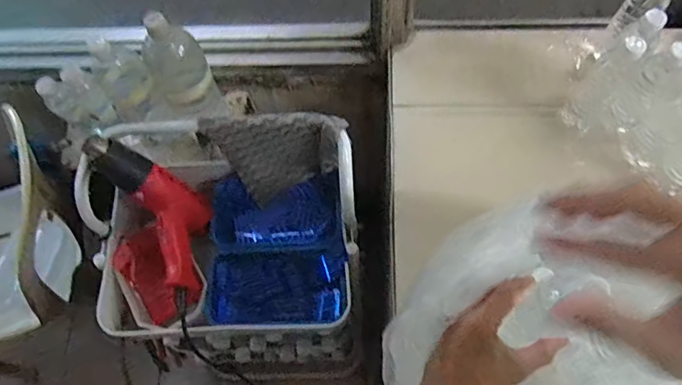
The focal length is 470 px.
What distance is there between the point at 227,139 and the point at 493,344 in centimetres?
53.3

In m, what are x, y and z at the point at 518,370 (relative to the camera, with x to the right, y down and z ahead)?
(0.152, 0.152, 0.406)

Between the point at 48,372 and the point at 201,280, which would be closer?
the point at 201,280

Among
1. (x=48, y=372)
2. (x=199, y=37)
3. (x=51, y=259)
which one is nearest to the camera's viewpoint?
(x=199, y=37)

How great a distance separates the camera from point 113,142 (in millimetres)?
743

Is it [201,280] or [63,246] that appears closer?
[201,280]

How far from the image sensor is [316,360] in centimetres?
122.2

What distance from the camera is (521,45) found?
0.857m

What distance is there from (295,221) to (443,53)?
1.351ft

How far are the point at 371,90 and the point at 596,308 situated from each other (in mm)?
792

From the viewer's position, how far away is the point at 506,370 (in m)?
0.403

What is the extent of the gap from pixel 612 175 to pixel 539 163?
111 millimetres

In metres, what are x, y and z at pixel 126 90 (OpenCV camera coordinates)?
(-0.374, -0.176, 0.823)

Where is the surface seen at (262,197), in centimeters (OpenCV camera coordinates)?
(-14.6, 0.9, 88.3)

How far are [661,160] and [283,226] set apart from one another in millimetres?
629

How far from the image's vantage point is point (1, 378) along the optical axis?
135.7 cm

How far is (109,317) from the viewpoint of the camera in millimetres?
763

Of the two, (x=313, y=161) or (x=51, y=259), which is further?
(x=51, y=259)

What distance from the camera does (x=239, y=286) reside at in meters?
0.804

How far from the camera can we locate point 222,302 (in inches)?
30.93

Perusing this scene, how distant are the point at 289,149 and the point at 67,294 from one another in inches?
27.93

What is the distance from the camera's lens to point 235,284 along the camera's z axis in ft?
2.640

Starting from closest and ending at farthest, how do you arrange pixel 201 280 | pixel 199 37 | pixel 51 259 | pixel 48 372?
pixel 201 280
pixel 199 37
pixel 51 259
pixel 48 372
